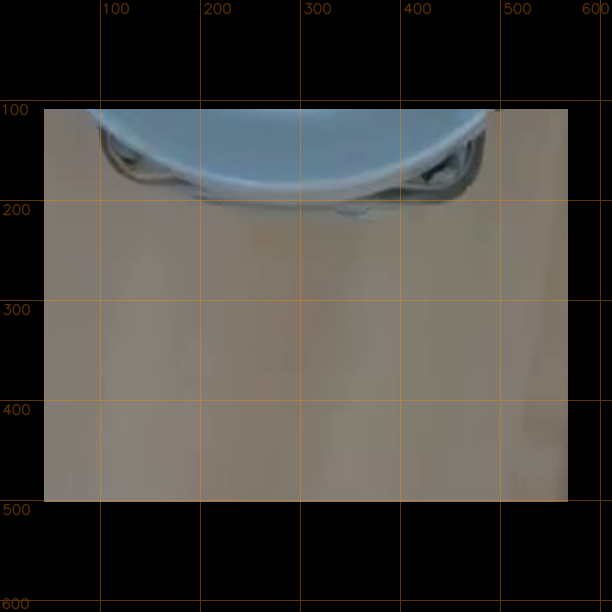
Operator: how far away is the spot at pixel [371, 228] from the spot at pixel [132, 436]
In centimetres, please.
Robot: 14.2
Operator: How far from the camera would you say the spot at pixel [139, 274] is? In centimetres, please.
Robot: 34.0
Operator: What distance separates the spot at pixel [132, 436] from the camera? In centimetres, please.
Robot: 35.7
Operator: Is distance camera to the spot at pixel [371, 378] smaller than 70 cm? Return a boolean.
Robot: true
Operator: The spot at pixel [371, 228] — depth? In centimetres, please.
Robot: 34.2
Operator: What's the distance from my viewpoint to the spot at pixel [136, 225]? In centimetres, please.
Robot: 33.5
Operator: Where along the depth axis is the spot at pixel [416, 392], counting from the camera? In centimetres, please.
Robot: 36.2
